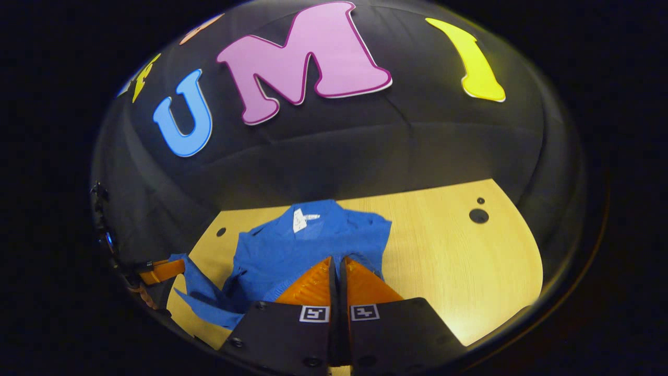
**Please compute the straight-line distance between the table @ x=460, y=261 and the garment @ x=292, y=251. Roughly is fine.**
Somewhere around 362 mm.

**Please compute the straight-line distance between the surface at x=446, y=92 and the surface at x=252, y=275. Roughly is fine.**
Somewhere around 635 mm.

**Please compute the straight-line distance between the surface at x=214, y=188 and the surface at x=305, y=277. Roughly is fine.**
Somewhere around 620 mm.

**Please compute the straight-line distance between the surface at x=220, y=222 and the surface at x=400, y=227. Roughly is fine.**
Somewhere around 667 mm.

